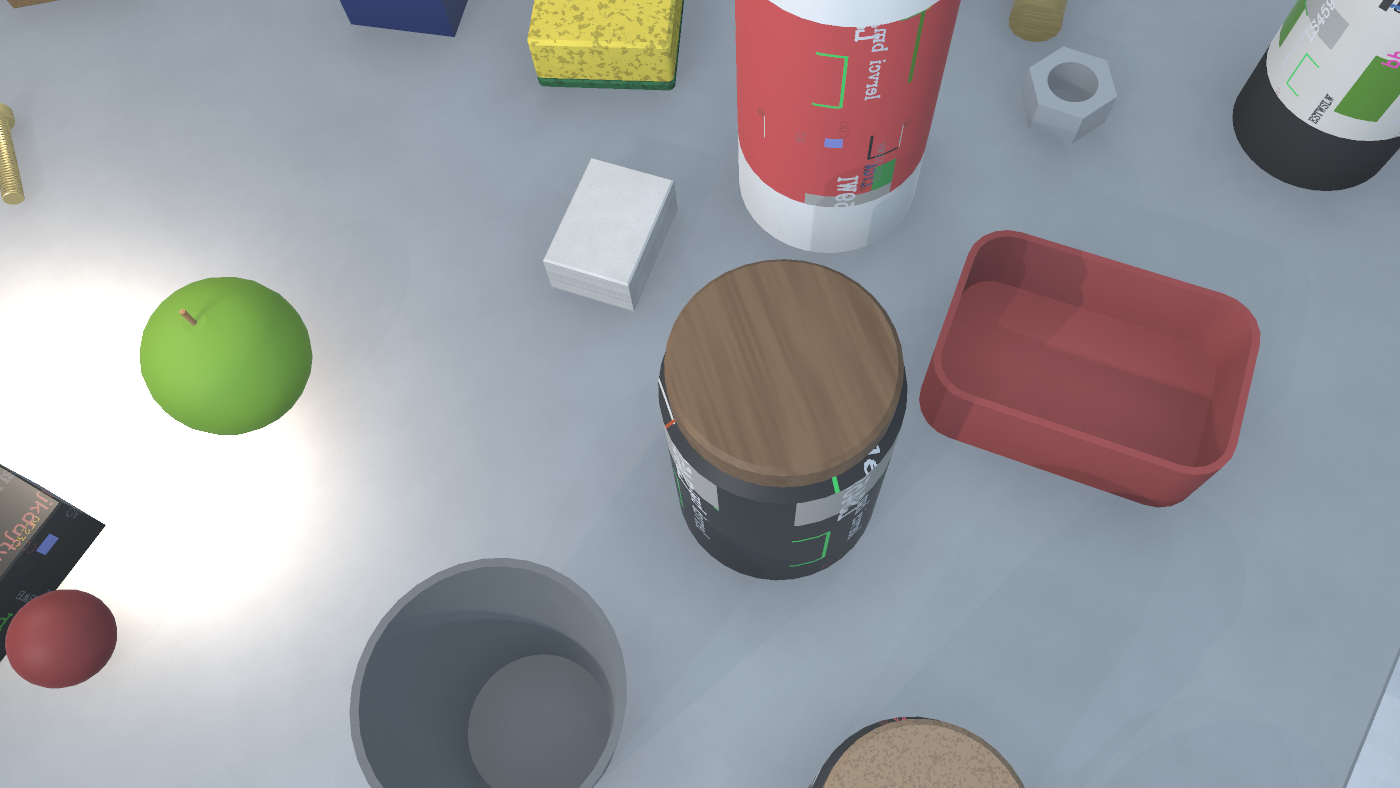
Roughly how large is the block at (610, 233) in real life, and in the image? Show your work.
Real size ~ 6.5 cm
Opposite edges: (584, 296), (637, 170)
Apparent size = sqrt((637 - 584)**2 + (296 - 170)**2) = 137 px
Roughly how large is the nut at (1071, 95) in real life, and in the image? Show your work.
Real size ~ 4.3 cm
Opposite edges: (1025, 80), (1110, 109)
Apparent size = sqrt((1110 - 1025)**2 + (109 - 80)**2) = 90 px
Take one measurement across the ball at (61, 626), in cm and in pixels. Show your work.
Real size ~ 3.8 cm
Opposite edges: (61, 590), (61, 687)
Apparent size = 687 - 590 = 97 px
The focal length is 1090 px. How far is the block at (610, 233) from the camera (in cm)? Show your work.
Depth = focal length * real size / apparent size = 1090 * 6.5 / 137 = 51.7 cm
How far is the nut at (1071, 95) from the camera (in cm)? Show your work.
Depth = focal length * real size / apparent size = 1090 * 4.3 / 90 = 52.1 cm
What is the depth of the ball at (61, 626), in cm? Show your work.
Depth = focal length * real size / apparent size = 1090 * 3.8 / 97 = 42.7 cm
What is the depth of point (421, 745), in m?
0.396
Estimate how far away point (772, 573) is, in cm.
44.9
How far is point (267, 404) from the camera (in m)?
0.469
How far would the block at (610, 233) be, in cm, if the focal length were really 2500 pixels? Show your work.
Depth = focal length * real size / apparent size = 2500 * 6.5 / 137 = 118.6 cm
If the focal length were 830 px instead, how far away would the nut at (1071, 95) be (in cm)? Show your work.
Depth = focal length * real size / apparent size = 830 * 4.3 / 90 = 39.7 cm
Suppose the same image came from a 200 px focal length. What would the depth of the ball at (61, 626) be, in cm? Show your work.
Depth = focal length * real size / apparent size = 200 * 3.8 / 97 = 7.8 cm
